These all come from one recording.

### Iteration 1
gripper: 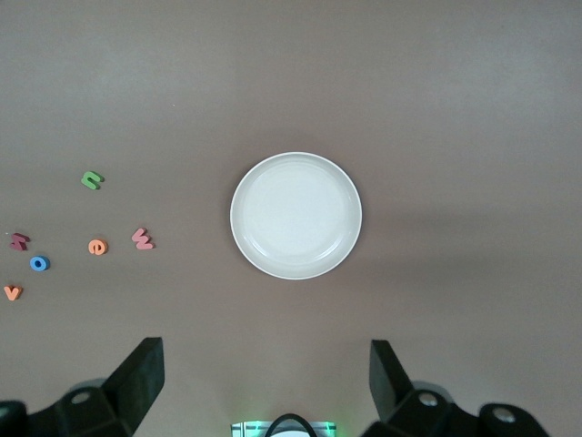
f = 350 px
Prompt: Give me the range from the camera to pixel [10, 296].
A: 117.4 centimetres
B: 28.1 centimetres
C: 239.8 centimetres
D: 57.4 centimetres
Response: D

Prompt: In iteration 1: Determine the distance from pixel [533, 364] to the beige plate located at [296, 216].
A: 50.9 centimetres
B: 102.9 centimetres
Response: A


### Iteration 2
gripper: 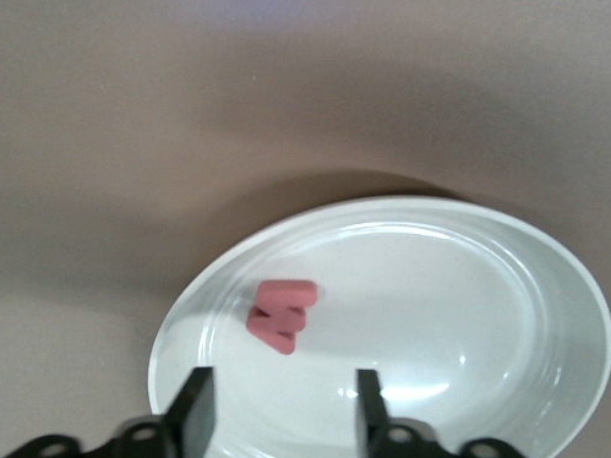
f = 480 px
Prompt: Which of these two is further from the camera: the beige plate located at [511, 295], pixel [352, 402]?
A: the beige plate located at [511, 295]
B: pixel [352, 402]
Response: B

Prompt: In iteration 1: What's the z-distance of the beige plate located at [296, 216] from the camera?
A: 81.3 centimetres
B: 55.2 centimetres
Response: B


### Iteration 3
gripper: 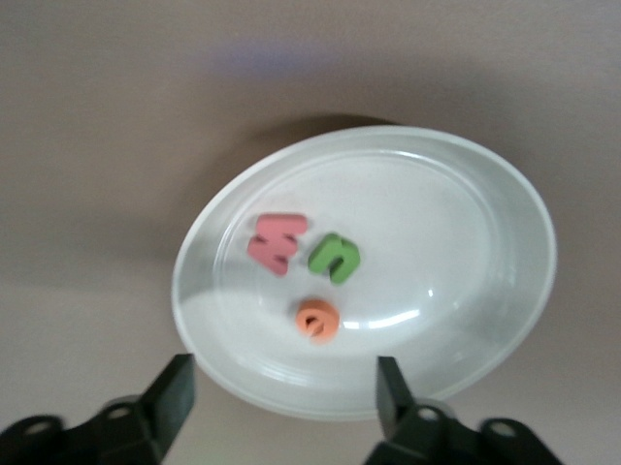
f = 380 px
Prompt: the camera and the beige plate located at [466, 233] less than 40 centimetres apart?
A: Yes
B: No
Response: A


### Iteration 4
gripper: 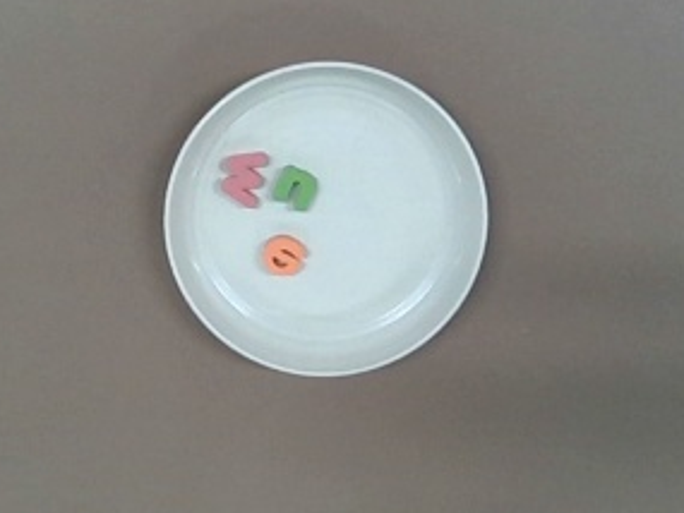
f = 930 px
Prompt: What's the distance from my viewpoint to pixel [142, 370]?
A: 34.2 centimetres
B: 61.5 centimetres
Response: B

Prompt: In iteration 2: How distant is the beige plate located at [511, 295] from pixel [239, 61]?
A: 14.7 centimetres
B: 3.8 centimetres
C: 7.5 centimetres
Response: A

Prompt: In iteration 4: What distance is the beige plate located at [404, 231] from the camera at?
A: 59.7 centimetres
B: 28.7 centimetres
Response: A

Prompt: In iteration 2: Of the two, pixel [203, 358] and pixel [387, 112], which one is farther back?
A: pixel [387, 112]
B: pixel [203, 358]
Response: B

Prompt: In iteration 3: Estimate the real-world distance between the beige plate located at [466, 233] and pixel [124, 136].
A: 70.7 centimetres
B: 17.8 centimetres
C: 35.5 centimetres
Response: B

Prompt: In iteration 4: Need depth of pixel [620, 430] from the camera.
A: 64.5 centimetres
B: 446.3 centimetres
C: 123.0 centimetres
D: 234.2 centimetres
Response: A

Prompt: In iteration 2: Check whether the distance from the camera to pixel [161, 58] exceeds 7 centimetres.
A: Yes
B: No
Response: A

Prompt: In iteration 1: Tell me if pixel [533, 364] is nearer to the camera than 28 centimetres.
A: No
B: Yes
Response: A

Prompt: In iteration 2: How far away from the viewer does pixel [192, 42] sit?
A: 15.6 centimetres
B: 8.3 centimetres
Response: A

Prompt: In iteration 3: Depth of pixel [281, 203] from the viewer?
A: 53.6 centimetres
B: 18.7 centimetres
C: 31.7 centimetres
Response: B

